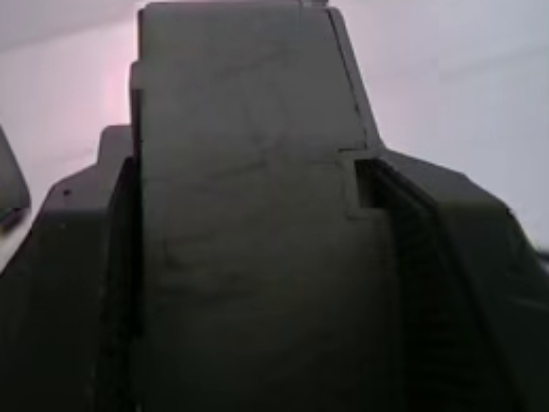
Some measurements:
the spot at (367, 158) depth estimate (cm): 10
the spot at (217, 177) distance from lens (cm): 9
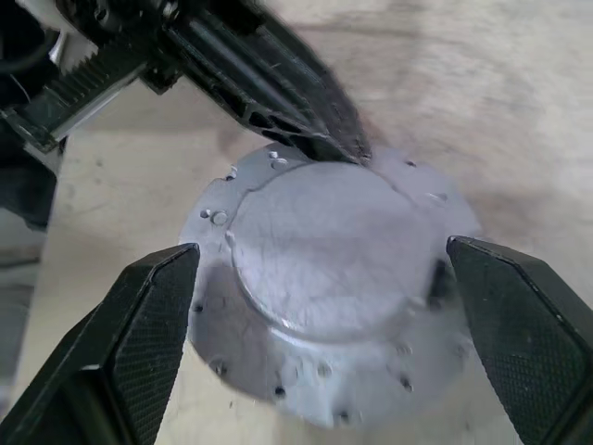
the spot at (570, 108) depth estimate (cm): 17
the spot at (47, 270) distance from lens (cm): 15
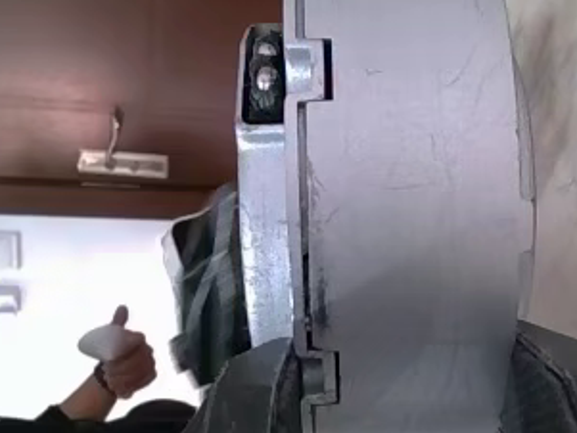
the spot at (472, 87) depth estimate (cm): 9
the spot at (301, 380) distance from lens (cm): 9
